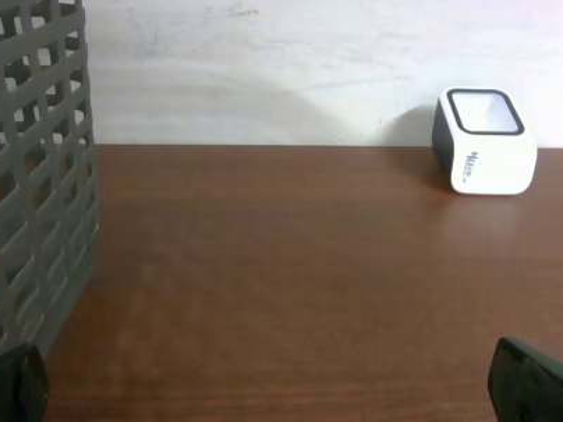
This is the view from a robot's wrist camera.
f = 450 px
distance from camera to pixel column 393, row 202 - 49.8 cm
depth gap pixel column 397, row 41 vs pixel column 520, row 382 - 47.7 cm
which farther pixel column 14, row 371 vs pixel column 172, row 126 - pixel column 172, row 126
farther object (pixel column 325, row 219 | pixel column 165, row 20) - pixel column 165, row 20
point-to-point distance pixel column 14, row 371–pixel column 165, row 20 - 54.5 cm
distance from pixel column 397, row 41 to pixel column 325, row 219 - 26.1 cm
